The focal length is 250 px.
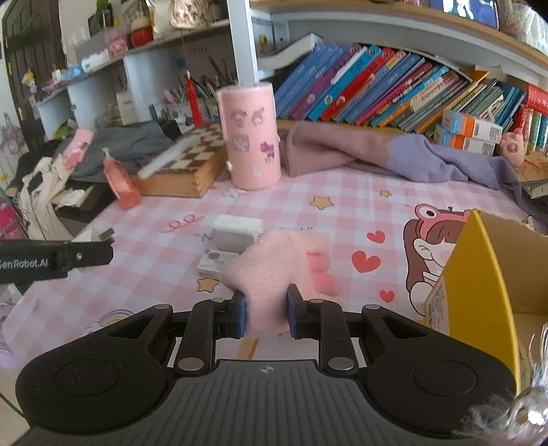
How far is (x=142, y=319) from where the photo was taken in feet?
0.248

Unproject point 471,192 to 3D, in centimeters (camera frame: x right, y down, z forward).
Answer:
(38.2, -6.7, 35.7)

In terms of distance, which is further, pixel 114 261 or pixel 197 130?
pixel 197 130

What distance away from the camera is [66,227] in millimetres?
518

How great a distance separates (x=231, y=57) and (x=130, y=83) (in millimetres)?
320

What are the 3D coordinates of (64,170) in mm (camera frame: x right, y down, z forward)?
(-561, -162, 537)

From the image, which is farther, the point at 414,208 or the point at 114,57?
the point at 114,57

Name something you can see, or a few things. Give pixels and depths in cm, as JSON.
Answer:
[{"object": "fluffy pink glove", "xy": [274, 261], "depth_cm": 14.0}, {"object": "yellow cardboard box", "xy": [479, 281], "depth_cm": 11.7}]

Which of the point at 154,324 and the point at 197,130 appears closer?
the point at 154,324

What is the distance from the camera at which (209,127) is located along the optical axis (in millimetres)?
563

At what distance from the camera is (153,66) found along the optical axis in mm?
658

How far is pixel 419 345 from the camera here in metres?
0.056

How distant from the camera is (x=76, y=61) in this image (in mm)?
766

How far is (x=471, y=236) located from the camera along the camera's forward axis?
5.48 inches

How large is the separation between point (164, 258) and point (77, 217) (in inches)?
12.50

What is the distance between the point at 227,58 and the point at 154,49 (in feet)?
0.794

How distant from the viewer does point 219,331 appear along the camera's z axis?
0.301 feet

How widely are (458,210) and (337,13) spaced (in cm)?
46.8
